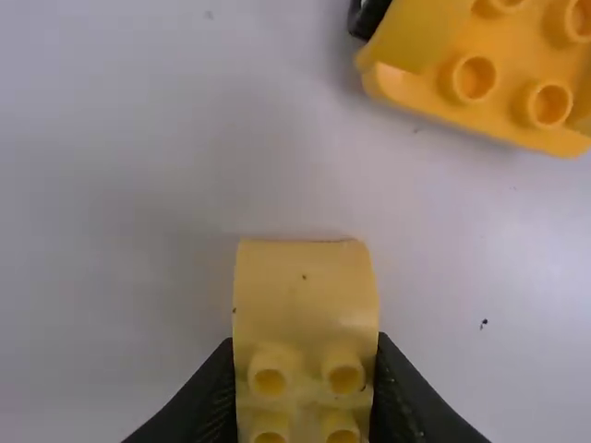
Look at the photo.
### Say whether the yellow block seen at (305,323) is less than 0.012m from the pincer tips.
no

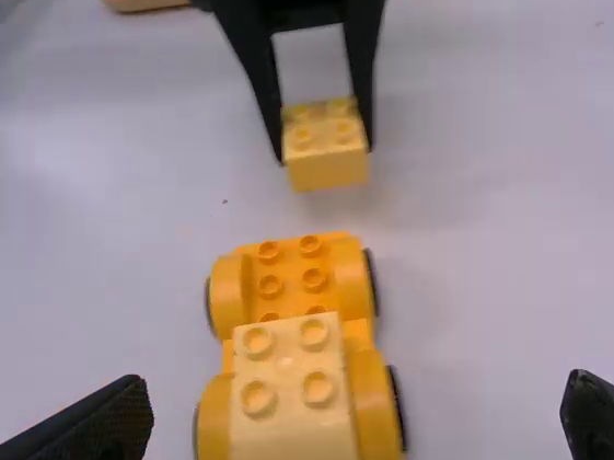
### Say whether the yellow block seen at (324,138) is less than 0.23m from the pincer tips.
yes

